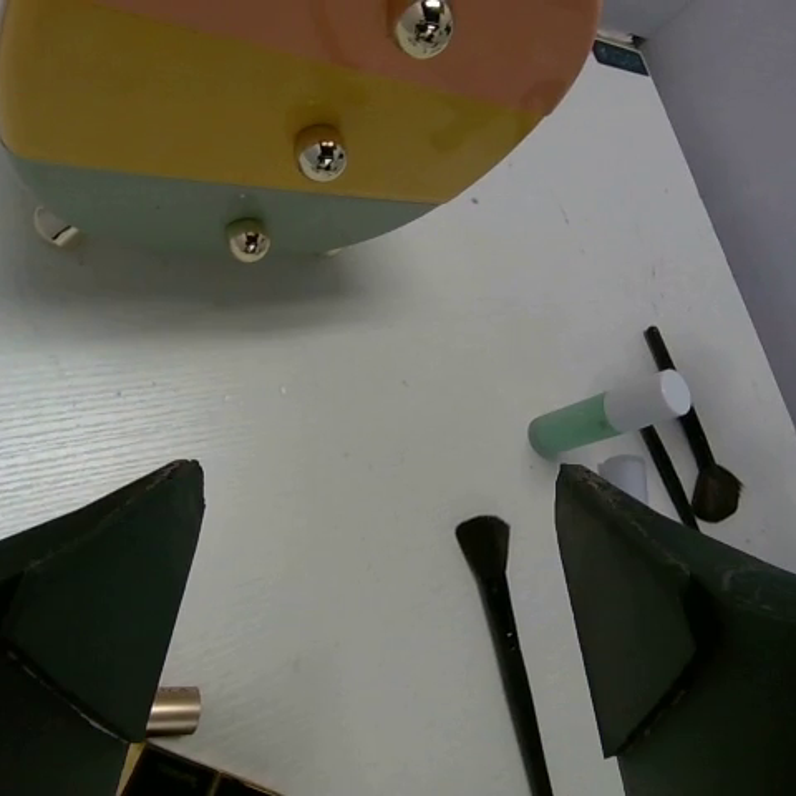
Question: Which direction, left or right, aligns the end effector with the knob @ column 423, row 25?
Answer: It's right for the knob @ column 423, row 25.

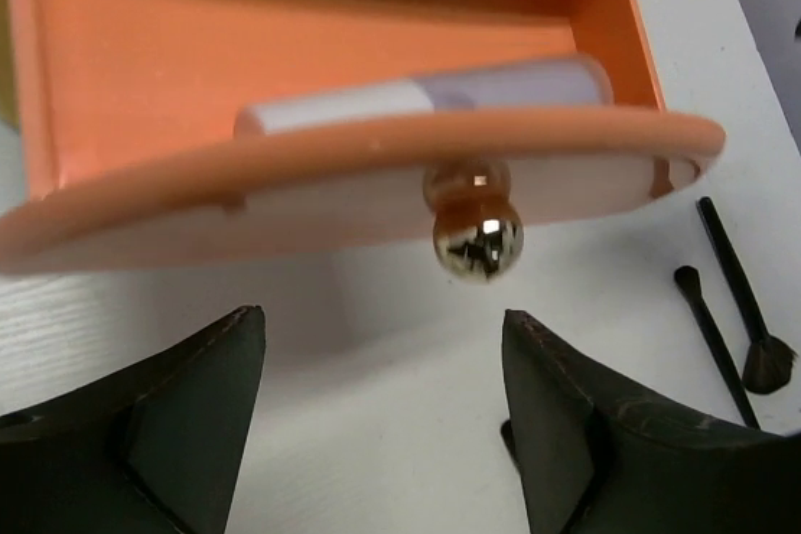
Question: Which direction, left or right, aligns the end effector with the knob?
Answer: It's right for the knob.

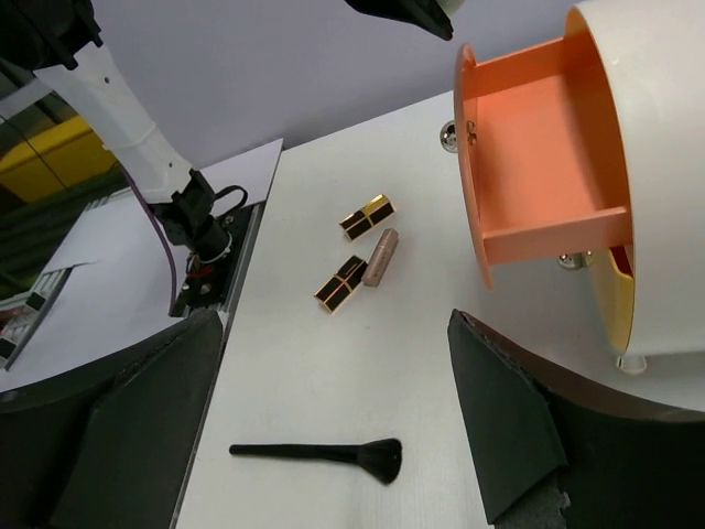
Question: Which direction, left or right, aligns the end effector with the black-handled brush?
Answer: It's right for the black-handled brush.

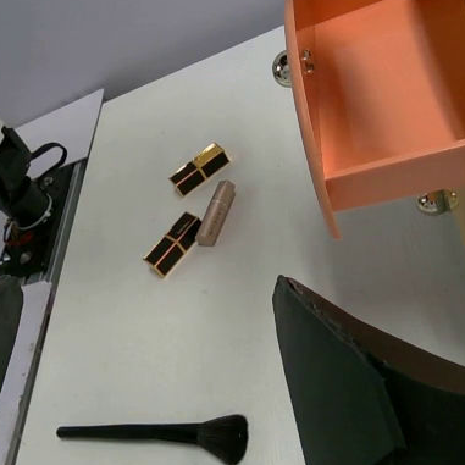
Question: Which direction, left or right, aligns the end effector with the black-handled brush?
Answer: It's right for the black-handled brush.

